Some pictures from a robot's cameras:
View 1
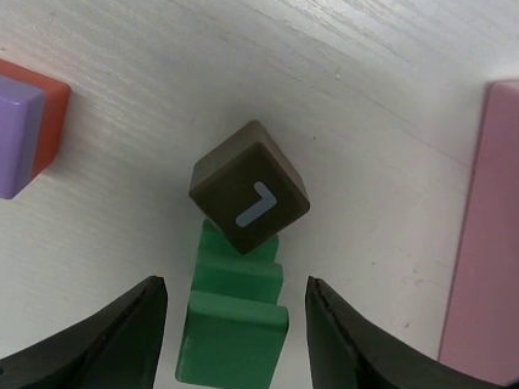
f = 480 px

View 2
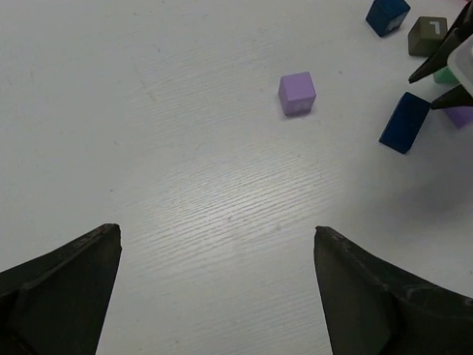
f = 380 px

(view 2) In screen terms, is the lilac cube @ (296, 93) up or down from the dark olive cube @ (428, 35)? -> down
